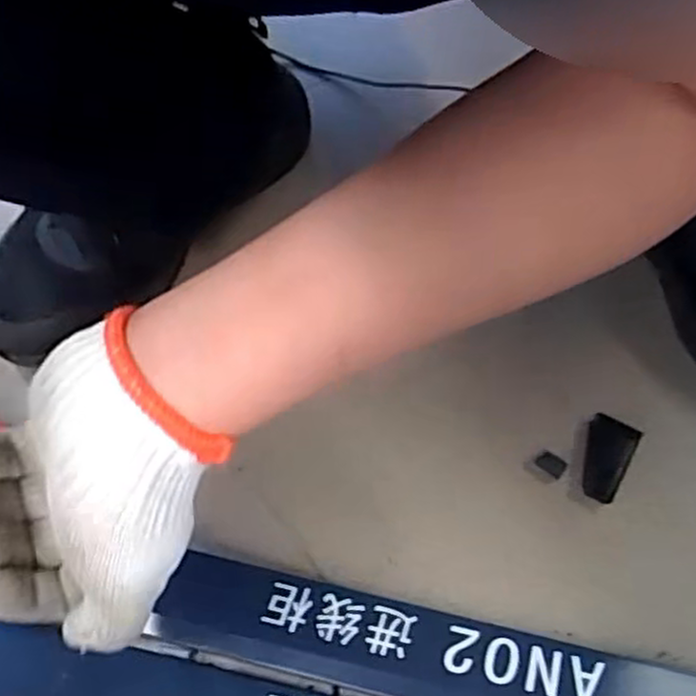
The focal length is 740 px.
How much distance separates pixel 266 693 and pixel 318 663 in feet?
0.120

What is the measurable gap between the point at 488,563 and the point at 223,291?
0.876 ft

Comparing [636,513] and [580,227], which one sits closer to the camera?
[580,227]

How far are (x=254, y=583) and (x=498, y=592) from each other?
0.506 feet

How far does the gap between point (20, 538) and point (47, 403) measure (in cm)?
9.4

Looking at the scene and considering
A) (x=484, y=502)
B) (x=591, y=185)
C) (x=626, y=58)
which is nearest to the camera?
(x=591, y=185)

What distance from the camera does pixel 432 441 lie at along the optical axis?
50.9 cm

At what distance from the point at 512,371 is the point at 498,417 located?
1.45 inches

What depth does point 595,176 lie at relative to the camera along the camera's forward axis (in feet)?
0.857

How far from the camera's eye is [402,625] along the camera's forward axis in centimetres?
42.3

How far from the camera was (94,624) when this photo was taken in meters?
0.302

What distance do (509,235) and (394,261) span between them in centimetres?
4.6

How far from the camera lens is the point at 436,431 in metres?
0.511

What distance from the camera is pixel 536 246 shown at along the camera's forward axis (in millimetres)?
282

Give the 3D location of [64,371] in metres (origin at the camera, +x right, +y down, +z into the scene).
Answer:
(-0.105, 0.012, 0.297)

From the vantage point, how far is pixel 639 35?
373 mm

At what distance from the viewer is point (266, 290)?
295mm

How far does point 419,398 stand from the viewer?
1.740 ft

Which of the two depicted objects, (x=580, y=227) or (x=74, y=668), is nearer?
(x=580, y=227)

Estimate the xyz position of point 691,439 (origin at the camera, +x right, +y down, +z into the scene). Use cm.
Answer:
(23.4, 6.3, 47.8)

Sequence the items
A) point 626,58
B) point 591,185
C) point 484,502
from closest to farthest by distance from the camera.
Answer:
point 591,185
point 626,58
point 484,502

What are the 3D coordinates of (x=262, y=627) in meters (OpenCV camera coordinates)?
(-0.050, 0.169, 0.427)

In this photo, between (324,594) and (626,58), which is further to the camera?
(324,594)
